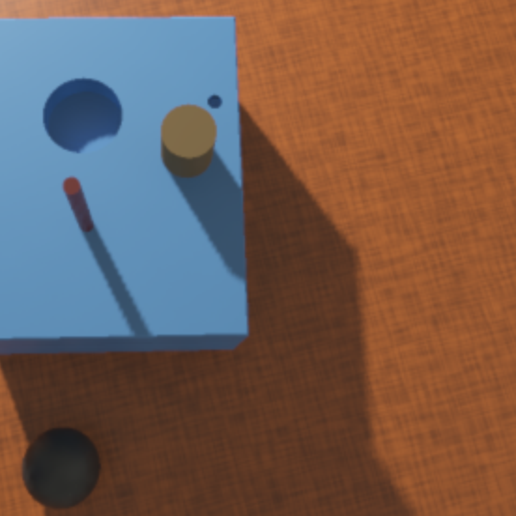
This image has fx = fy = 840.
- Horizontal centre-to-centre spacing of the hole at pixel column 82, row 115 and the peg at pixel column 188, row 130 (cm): 3.6cm
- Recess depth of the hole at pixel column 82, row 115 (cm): 1.2cm
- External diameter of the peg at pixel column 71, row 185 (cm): 0.5cm
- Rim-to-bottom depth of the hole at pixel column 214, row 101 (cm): 0.3cm
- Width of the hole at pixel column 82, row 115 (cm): 2.6cm
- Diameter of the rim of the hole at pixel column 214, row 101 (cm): 0.5cm
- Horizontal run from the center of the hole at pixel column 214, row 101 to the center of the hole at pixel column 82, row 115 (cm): 4.3cm
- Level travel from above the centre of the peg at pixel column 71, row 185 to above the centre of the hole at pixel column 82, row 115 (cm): 3.7cm
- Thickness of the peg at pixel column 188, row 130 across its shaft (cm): 1.7cm
